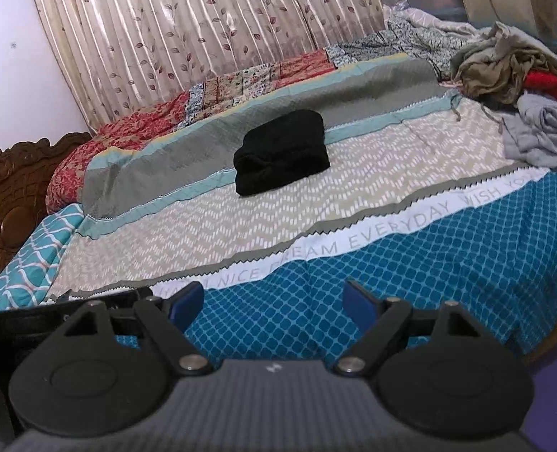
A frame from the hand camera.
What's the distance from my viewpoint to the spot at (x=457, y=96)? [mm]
465 millimetres
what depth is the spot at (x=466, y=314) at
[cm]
7.2 centimetres
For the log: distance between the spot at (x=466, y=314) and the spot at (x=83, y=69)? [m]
1.894 metres
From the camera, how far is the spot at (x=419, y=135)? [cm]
42.8 centimetres
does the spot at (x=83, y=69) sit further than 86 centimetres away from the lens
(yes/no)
Yes
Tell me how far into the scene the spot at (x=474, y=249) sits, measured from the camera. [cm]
21.7 centimetres
